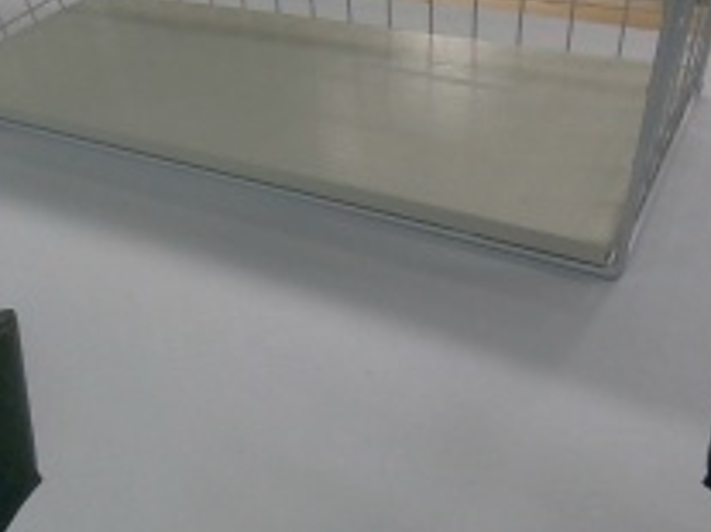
The rack near x=324, y=73 is at a depth of 39.9 centimeters.
Checking pixel x=389, y=427 against pixel x=585, y=94, the one with less depth is pixel x=389, y=427.
The camera sees pixel x=121, y=334 at a depth of 27.3 centimeters.
The photo places pixel x=530, y=523 at a depth of 20.0 centimeters.
Measured from the camera, pixel x=190, y=193 is 34.3 centimeters away.
The camera sees pixel x=49, y=197 at a depth of 35.2 centimeters.
Pixel x=376, y=362 has a depth from the camera of 25.2 centimeters.
